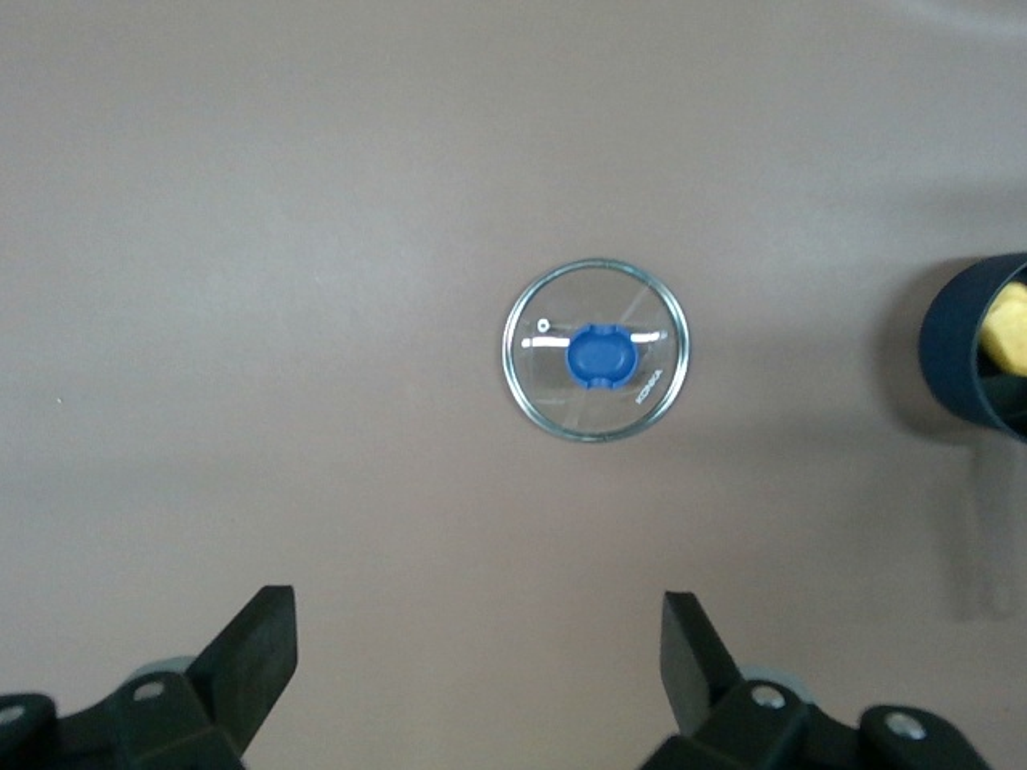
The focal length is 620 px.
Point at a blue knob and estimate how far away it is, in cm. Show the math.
Position in the image: (600, 352)
Edges: (566, 354), (637, 358)
Apparent size = √((637 - 566)² + (358 - 354)²) = 71 px
Physical size ≈ 6.0 cm
Depth = focal length · physical size / apparent size = 620 · 6.0 / 71 = 52.4 cm
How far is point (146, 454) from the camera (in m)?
0.612
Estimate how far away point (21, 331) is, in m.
0.599
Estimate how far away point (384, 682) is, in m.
0.635
